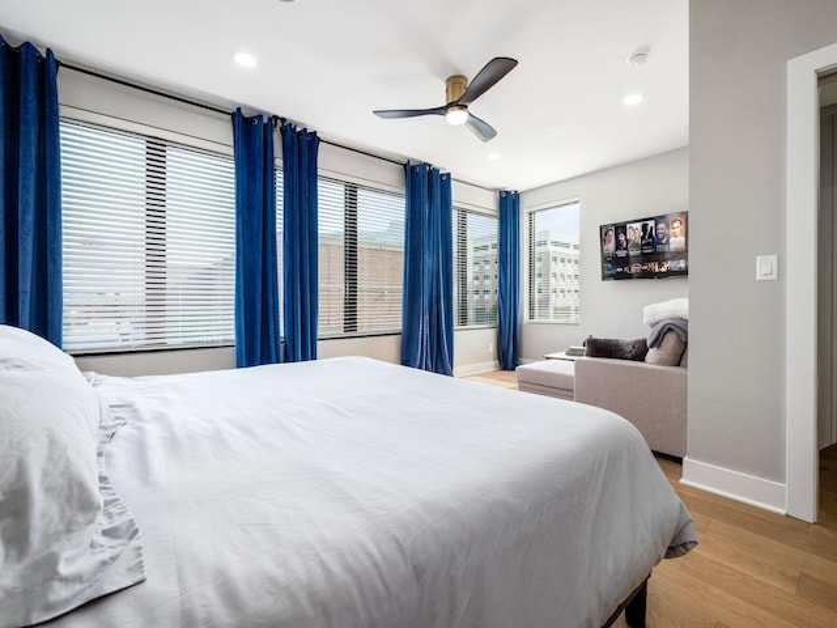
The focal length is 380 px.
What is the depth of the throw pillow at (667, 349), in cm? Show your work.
Endpoints: (648, 349), (685, 349)
Actual size ≈ 25.0 cm
Size in the image = 685 - 648 = 37 px
Distance from the camera = focal length × actual size / size in the image = 380 × 25.0 / 37 = 256.8 cm
